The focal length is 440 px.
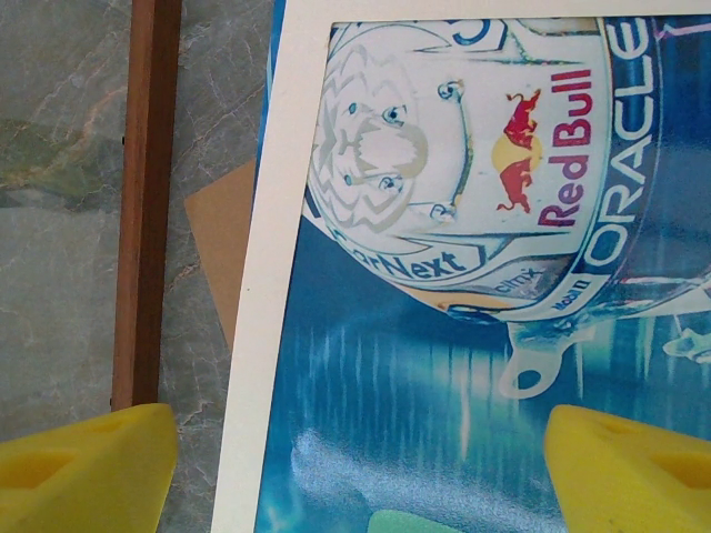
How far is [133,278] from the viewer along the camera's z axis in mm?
212

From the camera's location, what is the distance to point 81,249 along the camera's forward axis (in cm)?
24.6

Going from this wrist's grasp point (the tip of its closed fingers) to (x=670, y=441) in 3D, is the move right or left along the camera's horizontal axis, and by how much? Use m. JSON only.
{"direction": "right", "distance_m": 0.052}

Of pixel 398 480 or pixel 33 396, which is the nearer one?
pixel 398 480

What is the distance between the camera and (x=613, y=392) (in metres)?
0.139

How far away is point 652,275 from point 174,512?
0.245 meters

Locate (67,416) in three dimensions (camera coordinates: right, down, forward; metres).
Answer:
(-0.176, 0.093, 0.259)

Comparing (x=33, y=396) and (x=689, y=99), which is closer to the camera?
(x=689, y=99)

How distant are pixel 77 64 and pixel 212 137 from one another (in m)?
0.110

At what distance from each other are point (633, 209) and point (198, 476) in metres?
0.225

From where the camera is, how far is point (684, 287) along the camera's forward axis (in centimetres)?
13.0

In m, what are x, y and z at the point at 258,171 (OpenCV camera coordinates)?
(-0.045, -0.041, 0.193)

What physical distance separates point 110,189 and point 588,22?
0.764ft

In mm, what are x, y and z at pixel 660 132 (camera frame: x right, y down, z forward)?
(92, -40, 131)

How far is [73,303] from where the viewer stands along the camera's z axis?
25.1cm

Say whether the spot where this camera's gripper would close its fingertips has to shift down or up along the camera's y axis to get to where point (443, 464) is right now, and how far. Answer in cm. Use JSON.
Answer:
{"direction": "down", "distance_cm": 4.1}

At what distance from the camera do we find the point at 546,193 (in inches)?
5.72

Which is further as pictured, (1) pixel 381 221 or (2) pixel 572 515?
(1) pixel 381 221

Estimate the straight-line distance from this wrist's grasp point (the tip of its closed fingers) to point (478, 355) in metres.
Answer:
0.076

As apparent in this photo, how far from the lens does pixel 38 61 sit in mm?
256

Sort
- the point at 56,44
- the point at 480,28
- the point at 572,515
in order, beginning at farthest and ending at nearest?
the point at 56,44
the point at 480,28
the point at 572,515

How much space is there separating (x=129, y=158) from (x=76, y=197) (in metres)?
0.064

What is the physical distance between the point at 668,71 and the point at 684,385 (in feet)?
0.314

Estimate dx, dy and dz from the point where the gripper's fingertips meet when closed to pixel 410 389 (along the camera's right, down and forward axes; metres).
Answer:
(0.019, 0.014, 0.074)

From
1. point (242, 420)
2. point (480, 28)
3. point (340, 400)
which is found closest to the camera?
point (480, 28)

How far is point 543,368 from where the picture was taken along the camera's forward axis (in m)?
0.148

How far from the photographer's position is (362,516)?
0.585ft
